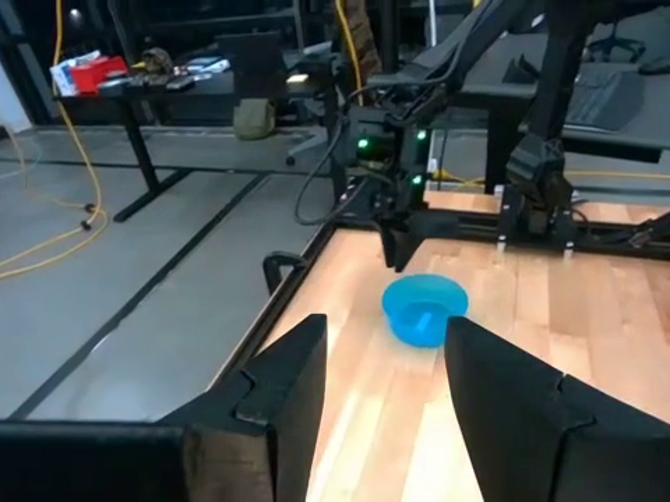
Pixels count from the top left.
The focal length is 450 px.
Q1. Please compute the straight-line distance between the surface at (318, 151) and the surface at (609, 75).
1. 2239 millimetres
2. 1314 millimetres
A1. 1

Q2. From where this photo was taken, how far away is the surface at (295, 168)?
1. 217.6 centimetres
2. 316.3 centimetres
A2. 2

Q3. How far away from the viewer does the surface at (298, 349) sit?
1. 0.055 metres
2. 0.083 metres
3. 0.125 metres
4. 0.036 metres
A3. 2

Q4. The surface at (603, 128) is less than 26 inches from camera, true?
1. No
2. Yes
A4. 1

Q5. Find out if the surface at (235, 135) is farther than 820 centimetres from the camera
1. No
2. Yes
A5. 1

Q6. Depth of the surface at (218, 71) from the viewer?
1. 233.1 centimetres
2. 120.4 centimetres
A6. 1

